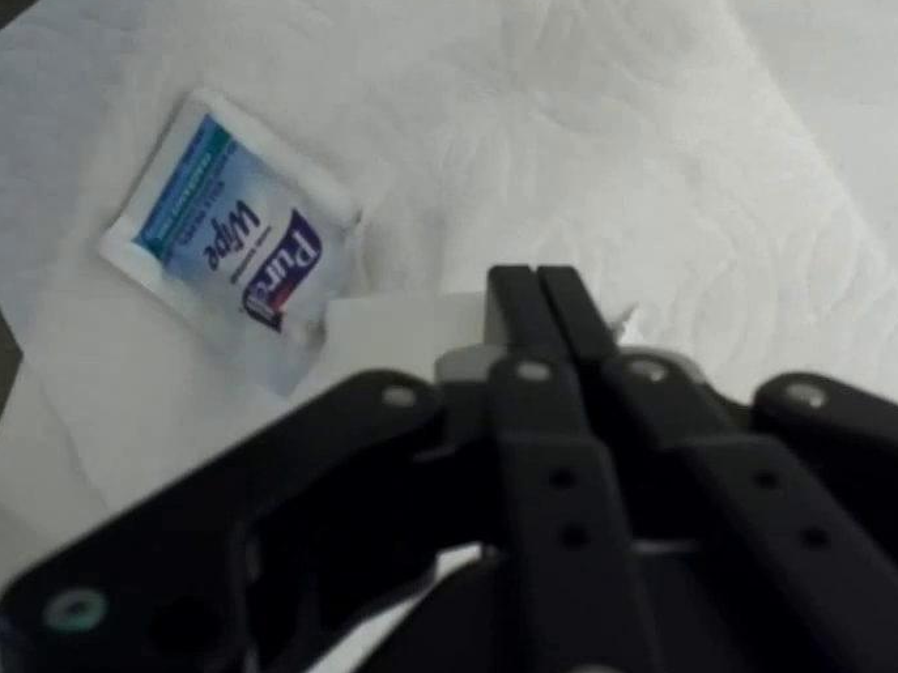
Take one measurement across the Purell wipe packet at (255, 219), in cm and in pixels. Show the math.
Real span ≈ 4.8 cm
Edge pixels: (183, 317), (304, 156)
Span in the image = √((304 − 183)² + (317 − 156)²) = 201 px
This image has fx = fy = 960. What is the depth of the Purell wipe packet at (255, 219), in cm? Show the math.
Distance = focal length × real span / span in the image = 960 × 4.8 / 201 = 22.9 cm
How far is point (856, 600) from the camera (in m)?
0.078
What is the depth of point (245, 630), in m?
0.088
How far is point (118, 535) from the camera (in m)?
0.095
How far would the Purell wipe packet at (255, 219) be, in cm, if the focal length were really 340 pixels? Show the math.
Distance = focal length × real span / span in the image = 340 × 4.8 / 201 = 8.1 cm
